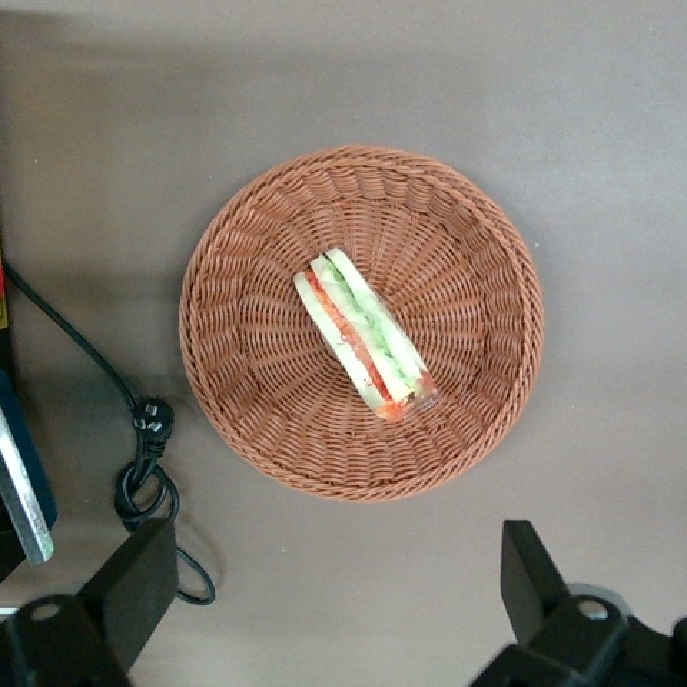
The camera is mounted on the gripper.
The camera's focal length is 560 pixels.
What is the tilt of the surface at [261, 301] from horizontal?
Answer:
4 deg
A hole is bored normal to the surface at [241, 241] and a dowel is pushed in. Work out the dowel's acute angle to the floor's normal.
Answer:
59 deg
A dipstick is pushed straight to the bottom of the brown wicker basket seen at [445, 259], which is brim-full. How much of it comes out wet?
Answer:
41mm
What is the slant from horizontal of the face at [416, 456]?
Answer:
54 deg
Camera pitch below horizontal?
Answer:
75 deg
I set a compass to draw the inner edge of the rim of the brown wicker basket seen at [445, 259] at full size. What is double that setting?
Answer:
275mm
